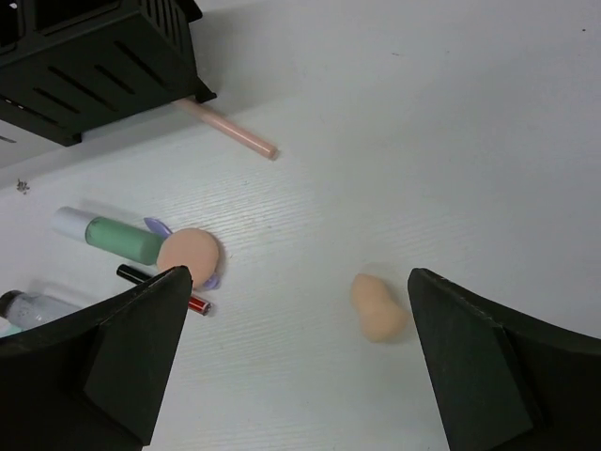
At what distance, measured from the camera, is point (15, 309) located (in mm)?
365

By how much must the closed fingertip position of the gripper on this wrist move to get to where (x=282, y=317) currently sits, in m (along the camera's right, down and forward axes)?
(-0.014, 0.063, 0.185)

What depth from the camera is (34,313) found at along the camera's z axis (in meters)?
0.363

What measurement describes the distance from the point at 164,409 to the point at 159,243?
0.512 feet

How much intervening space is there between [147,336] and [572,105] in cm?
36.3

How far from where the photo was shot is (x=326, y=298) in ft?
1.076

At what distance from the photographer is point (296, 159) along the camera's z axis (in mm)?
353

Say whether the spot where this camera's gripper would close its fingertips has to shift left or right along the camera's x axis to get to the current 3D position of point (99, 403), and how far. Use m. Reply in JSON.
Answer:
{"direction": "left", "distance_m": 0.046}

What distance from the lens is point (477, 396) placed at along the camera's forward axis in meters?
0.091

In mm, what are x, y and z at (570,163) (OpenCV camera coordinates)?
(224, -50, 300)

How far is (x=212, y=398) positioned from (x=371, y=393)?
0.144m

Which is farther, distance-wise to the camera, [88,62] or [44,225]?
[44,225]

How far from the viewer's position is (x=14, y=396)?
6.0cm

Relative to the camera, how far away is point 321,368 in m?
0.320

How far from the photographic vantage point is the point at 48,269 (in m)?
0.398

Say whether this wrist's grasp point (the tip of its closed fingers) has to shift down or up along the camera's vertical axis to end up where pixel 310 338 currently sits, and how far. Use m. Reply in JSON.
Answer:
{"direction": "down", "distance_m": 0.080}

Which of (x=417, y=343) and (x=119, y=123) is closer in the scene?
(x=417, y=343)

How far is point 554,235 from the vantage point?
29.5 centimetres

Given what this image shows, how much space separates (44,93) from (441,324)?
0.367 meters

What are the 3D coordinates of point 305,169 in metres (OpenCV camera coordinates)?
(0.008, -0.051, 0.350)

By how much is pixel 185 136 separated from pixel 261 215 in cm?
12.1

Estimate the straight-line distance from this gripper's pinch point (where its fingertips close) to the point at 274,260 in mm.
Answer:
196

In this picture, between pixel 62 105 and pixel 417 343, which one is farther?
pixel 62 105

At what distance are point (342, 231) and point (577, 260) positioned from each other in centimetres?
18.8

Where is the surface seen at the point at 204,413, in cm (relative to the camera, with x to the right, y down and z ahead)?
(-8.5, 17.4, 33.6)

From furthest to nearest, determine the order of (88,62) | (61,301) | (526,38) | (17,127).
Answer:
(61,301) > (17,127) > (526,38) > (88,62)

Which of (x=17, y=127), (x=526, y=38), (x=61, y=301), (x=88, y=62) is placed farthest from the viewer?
(x=61, y=301)
